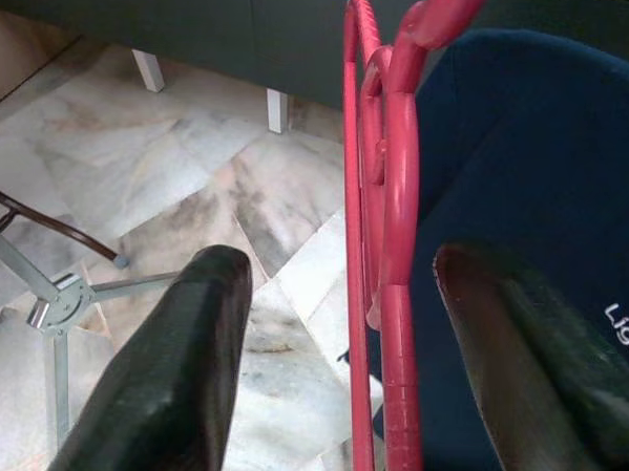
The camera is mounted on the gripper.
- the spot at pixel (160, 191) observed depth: 40.3 inches
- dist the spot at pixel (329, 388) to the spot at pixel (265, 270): 11.0 inches
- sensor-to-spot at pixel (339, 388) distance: 31.3 inches
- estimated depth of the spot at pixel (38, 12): 39.5 inches
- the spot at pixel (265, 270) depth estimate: 36.2 inches
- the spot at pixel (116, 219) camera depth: 38.5 inches
